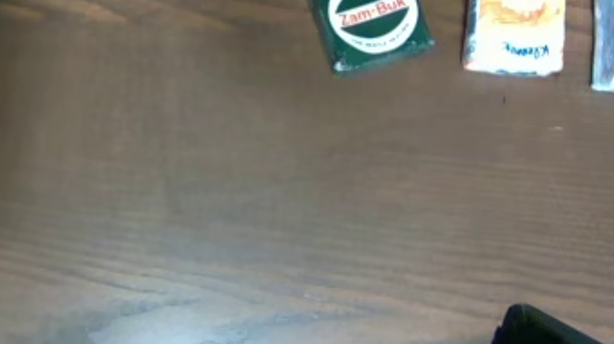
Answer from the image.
### Camera-to-spot at x=134, y=236 range? Measure in centimeters. Use a full sentence.
The camera's distance to the spot at x=134, y=236 comes out to 38.0 cm.

### Please report the distance between the lens and the spot at x=75, y=216. Measure in centimeters. Use a full sentence.
Along the camera's viewing axis, the spot at x=75, y=216 is 37.6 cm out.

### Work out how far the spot at x=551, y=247 is from the camera's viewpoint. Measure in centimeters. Use a full sentence.
From where the picture was taken, the spot at x=551, y=247 is about 41.0 cm away.

### In the actual world, the spot at x=104, y=181 is how far from the spot at x=134, y=236? Measure in centimeters. Use a full sentence.
The estimated distance from the spot at x=134, y=236 to the spot at x=104, y=181 is 4.2 cm.

### Tell me how far it is between the spot at x=297, y=28 and the spot at x=551, y=247. Measure in centimeters. Use a full sentence.
A straight line from the spot at x=297, y=28 to the spot at x=551, y=247 would be 21.6 cm long.

### Need depth of the spot at x=484, y=93 from the camera. Measure in centimeters. Use a full sentence.
From the viewpoint of this photo, the spot at x=484, y=93 is 41.1 cm away.

